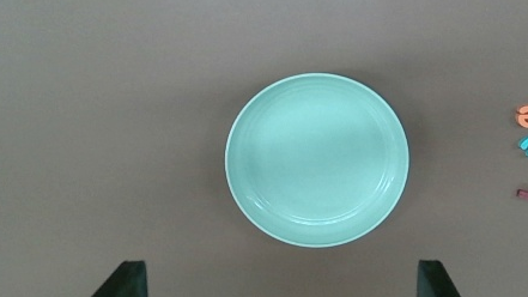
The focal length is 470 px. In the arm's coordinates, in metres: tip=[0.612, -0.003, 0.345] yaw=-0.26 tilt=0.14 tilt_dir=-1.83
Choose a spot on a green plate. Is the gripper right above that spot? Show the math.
Green plate: at (317, 157)
Where the gripper would land: (302, 83)
Gap right in the image ~ 0.014 m
Gap up in the image ~ -0.085 m
Image right, in the arm's axes = (cos(yaw), sin(yaw)) = (cos(-0.26), sin(-0.26)) = (0.966, -0.257)
Image up, in the arm's axes = (-sin(yaw), cos(yaw)) = (0.257, 0.966)
Move = gap right * image right + gap up * image up = 0.014 * (0.966, -0.257) + (-0.085) * (0.257, 0.966) = (-0.008, -0.086) m
New position = tip + move = (0.612, -0.003) + (-0.008, -0.086) = (0.604, -0.089) m
Length of the move = sqrt((-0.008)**2 + (-0.086)**2) = 0.086 m
Lined up (within 0.02 m)? 0.086 >= 0.02, so no
